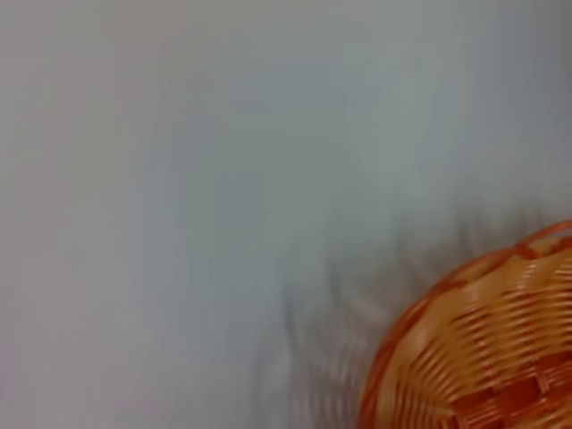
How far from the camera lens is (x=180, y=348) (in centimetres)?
19.9

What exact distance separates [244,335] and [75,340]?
0.059 m

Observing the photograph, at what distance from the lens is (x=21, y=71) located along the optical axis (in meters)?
0.196

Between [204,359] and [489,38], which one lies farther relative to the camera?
[489,38]

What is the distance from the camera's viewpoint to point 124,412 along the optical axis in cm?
19.1

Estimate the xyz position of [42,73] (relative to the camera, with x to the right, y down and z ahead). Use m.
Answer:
(-0.087, -0.053, 0.198)

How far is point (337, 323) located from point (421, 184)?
0.228 feet

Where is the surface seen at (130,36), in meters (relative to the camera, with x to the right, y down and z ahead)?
(-0.058, -0.070, 0.208)

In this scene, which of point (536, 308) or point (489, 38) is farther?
point (489, 38)

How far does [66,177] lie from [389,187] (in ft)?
0.414

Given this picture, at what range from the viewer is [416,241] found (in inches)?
9.05

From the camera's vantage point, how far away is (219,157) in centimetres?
21.2

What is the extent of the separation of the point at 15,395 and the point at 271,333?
0.089 meters

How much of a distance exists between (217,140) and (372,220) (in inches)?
2.80

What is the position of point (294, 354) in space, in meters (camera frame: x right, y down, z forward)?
(0.004, 0.051, 0.211)

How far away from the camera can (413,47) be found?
0.243 meters

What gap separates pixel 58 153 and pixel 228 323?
87 mm

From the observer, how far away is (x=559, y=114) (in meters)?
0.255

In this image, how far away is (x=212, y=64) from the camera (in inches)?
8.47

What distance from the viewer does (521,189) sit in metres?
0.245

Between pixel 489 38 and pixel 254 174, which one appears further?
pixel 489 38
